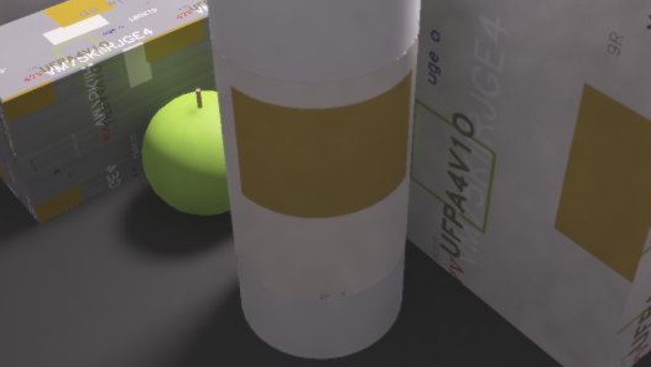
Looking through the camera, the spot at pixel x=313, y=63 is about 295 millimetres away.
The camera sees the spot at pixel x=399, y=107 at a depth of 326 millimetres.
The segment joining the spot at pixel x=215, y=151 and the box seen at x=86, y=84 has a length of 72 millimetres.
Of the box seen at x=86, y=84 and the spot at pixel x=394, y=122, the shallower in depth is the spot at pixel x=394, y=122.
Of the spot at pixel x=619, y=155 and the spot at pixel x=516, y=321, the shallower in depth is the spot at pixel x=619, y=155.
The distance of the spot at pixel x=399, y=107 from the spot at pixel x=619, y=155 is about 79 millimetres.
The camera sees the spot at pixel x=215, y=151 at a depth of 430 millimetres.
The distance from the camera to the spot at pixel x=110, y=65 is 441 millimetres.
